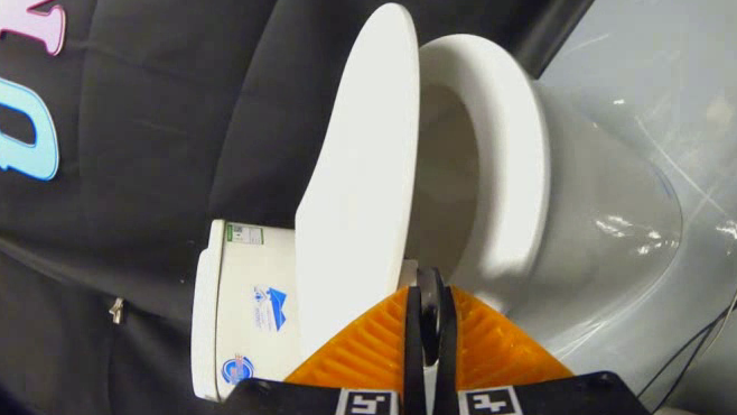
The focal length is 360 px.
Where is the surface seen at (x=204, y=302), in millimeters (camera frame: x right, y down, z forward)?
(-265, 185, 517)

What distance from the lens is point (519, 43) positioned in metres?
0.786

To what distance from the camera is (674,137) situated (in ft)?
1.662

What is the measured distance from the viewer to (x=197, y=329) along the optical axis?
0.565 metres

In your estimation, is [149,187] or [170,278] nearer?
[149,187]

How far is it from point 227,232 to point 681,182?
2.768 ft

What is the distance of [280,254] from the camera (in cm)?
63.2

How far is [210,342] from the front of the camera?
455mm

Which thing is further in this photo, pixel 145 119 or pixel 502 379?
pixel 145 119

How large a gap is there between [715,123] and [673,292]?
37.1 centimetres

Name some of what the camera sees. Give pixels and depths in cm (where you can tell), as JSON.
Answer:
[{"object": "tank", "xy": [245, 310], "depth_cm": 52.3}, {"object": "white bowl", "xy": [598, 221]}, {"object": "white toilet lid", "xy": [365, 175]}, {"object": "glossy grey floor", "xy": [734, 65], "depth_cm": 36.3}]

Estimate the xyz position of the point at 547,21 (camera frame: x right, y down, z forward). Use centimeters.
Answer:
(47.5, -56.1, 76.0)

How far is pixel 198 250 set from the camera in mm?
1042

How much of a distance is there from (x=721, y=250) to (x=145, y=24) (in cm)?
117.0

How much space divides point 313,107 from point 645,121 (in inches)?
29.17

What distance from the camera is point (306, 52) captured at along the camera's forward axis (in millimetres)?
671

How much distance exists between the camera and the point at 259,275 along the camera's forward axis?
583mm

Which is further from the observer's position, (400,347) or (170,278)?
(170,278)
